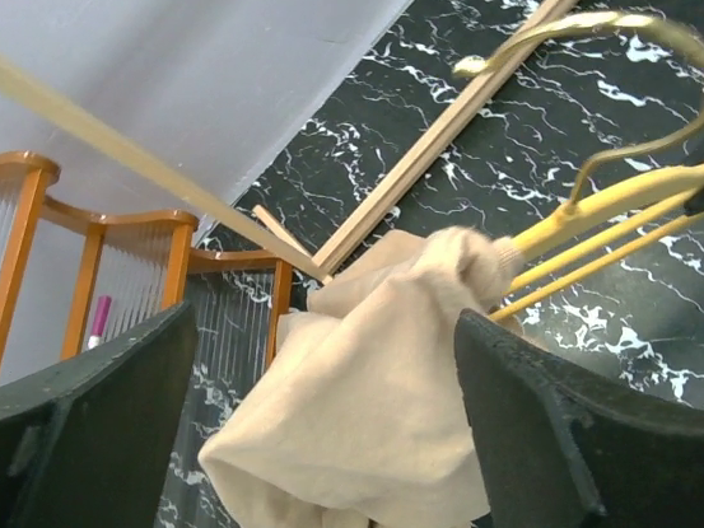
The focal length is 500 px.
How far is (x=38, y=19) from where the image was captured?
42.9 cm

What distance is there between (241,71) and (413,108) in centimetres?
21.4

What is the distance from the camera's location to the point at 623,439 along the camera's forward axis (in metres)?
0.063

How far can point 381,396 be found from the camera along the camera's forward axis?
0.681ft

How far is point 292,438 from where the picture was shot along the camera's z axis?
22.3cm

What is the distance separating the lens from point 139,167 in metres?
0.319

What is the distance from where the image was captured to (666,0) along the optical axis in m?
0.537

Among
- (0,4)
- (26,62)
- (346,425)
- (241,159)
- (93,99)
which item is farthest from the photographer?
(241,159)

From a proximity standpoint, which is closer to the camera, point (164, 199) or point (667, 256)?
point (667, 256)

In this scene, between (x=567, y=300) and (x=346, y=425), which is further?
(x=567, y=300)

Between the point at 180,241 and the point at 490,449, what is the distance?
43.0cm

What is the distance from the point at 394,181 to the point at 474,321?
0.438 metres

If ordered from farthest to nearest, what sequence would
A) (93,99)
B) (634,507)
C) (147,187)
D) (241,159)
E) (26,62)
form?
1. (241,159)
2. (147,187)
3. (93,99)
4. (26,62)
5. (634,507)

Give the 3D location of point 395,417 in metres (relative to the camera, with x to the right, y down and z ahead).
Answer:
(0.018, 0.065, 0.213)

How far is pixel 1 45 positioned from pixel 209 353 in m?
0.393

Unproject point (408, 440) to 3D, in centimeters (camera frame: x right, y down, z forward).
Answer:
(2.4, 7.7, 21.9)

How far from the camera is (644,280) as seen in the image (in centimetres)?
47.0

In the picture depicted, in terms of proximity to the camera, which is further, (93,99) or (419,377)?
(93,99)

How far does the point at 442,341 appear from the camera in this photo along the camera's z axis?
188 millimetres

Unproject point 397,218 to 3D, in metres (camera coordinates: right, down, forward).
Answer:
(0.053, -0.053, 0.583)

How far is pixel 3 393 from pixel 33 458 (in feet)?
0.064

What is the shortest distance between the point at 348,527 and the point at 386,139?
0.430 metres

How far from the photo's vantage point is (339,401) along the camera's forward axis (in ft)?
0.695
